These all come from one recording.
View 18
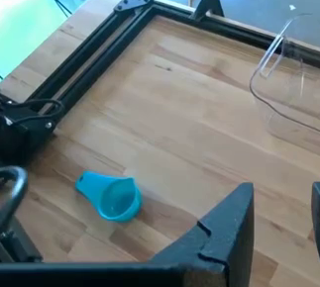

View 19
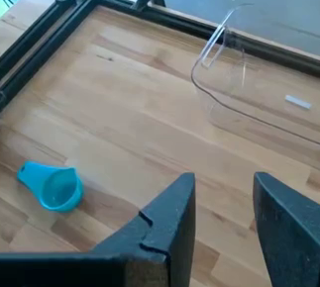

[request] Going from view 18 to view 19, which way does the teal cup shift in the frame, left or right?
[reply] left
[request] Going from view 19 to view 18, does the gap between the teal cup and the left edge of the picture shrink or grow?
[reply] grow
